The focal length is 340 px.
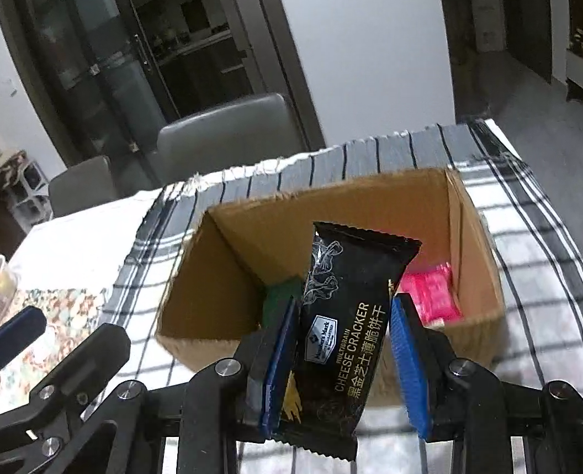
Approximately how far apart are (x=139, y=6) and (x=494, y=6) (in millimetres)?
3670

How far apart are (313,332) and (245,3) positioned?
1.501 metres

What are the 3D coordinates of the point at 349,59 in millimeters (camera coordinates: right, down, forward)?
(210, -688, 1181)

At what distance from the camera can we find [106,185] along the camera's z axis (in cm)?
83.4

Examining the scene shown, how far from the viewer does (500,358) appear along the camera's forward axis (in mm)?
260

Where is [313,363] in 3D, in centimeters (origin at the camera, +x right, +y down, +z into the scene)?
(0.7, 4.5, 11.7)

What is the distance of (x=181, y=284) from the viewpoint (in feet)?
0.882

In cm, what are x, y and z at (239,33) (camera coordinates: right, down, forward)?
(-27.6, -94.0, 138.8)

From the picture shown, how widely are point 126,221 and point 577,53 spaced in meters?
2.501

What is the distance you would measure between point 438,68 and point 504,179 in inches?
38.13

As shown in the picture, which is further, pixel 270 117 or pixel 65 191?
pixel 65 191

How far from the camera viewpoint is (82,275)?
24.60 inches

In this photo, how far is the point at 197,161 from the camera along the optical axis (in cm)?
75.2

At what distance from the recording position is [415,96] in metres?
1.245

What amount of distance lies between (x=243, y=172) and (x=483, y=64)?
2838 millimetres

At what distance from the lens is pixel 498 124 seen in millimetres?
1696

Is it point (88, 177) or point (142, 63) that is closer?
point (88, 177)

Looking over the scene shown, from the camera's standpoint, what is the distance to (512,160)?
43.5 centimetres

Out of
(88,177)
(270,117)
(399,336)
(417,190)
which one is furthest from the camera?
(88,177)

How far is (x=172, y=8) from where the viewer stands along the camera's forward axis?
2.991m

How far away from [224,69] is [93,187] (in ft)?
8.976

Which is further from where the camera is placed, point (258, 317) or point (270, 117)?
point (270, 117)

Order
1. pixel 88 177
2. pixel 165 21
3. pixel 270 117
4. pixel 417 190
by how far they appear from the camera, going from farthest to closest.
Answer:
pixel 165 21
pixel 88 177
pixel 270 117
pixel 417 190
